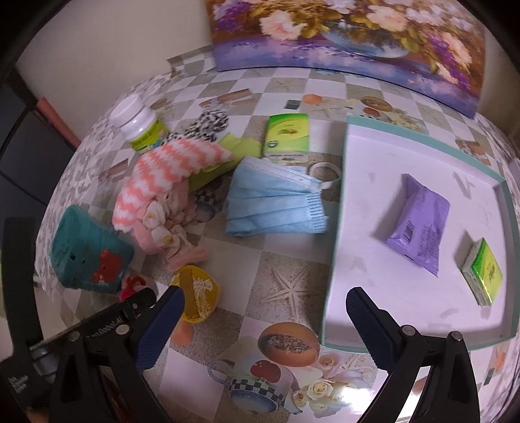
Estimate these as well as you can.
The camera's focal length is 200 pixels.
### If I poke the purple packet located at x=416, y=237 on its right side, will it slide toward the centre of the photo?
yes

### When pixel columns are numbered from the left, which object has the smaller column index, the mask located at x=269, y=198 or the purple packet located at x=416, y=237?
the mask

